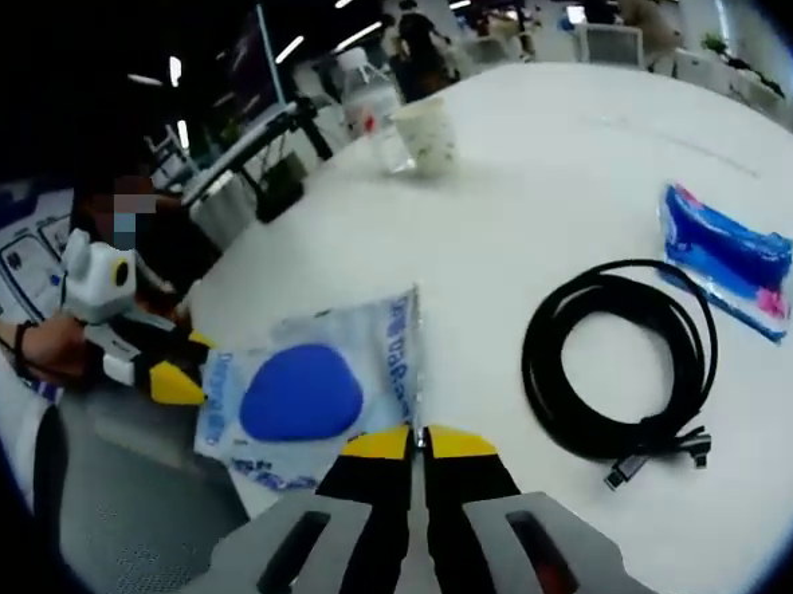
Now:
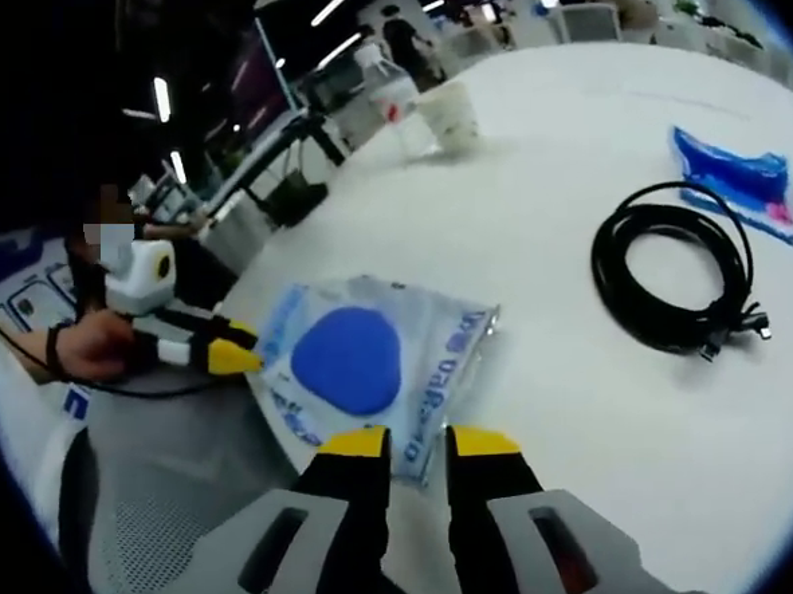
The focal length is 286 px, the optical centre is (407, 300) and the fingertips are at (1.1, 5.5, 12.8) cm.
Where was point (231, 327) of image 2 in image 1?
[189, 340]
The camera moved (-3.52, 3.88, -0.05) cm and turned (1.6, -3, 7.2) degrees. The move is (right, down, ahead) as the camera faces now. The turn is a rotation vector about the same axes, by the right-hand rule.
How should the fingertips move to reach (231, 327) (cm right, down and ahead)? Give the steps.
Same point in image 1: (189, 340)
Lens distortion: too large to triangulate
Depth ~ 25.1 cm
Right of the camera ~ -18.0 cm
Down from the camera ~ 2.8 cm
Offset = (right, down, depth) - fingertips = (-18.0, 2.8, 25.1) - (1.1, 5.5, 12.8) = (-19.1, -2.7, 12.3) cm
Between the fingers? no
